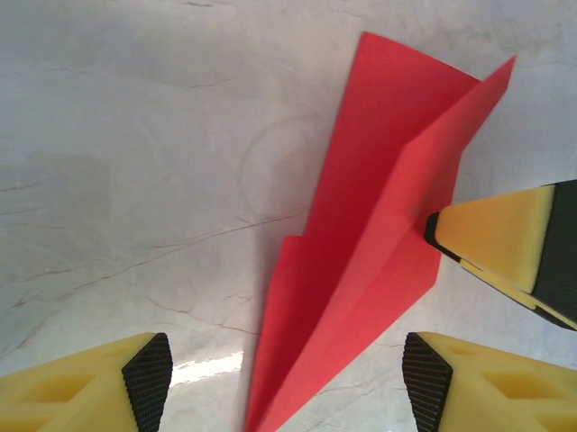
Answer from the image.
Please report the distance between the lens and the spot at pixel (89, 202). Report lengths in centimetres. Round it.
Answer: 11 cm
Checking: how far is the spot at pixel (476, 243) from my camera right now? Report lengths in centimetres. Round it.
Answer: 13 cm
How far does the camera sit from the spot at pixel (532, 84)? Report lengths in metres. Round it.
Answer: 0.25 m
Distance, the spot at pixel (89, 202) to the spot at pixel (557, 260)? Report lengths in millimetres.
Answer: 146 mm
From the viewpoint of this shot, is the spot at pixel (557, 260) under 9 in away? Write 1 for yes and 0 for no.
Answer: 1
